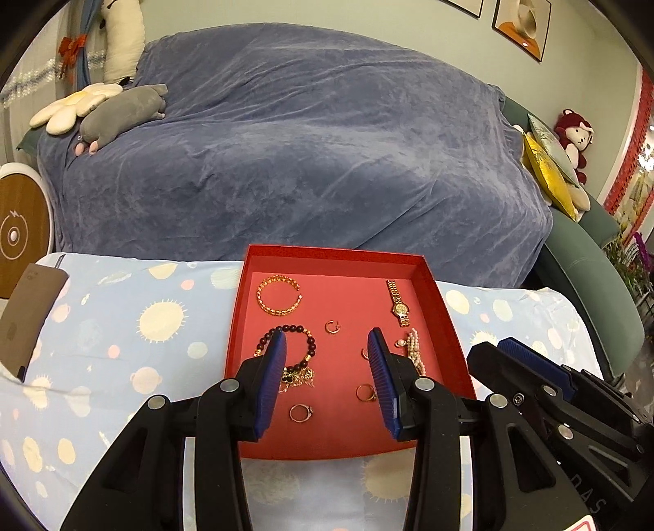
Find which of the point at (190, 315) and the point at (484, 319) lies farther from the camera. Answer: point at (484, 319)
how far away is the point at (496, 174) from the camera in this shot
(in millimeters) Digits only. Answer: 861
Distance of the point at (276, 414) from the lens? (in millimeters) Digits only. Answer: 219
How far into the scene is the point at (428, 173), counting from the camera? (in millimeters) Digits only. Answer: 740
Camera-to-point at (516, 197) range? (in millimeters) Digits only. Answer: 807
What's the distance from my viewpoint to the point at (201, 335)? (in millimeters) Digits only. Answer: 259
